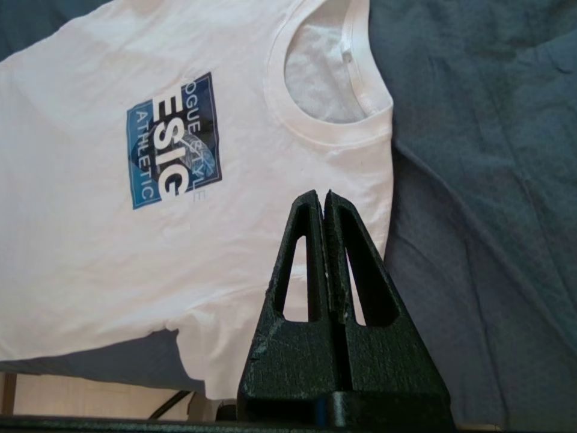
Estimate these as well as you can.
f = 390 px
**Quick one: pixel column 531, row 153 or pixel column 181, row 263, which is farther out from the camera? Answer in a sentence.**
Pixel column 181, row 263 is more distant.

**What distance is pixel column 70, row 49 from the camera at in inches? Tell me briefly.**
Approximately 25.0 in.

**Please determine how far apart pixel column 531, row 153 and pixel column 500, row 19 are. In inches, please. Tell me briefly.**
About 5.4 in.

